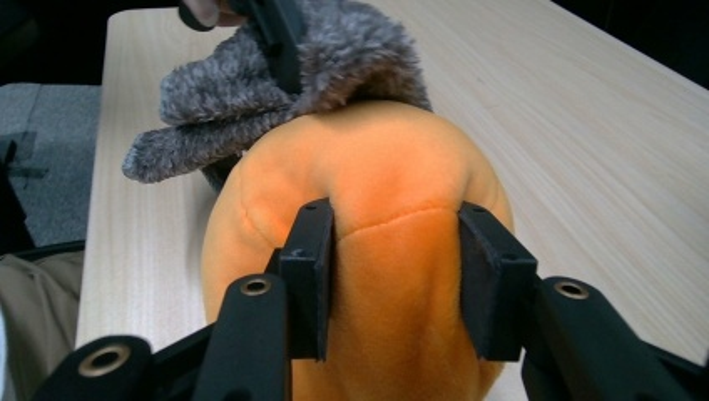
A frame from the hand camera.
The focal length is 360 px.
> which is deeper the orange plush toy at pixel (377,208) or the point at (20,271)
the point at (20,271)
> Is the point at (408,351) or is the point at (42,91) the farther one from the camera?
the point at (42,91)
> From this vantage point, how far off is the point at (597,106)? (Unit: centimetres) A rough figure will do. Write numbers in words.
thirty-six centimetres
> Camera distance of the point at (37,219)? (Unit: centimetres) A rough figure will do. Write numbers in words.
ninety-nine centimetres
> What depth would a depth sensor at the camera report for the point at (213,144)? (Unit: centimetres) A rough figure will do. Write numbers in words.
fifteen centimetres
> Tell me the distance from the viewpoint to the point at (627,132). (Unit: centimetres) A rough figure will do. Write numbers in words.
thirty-three centimetres
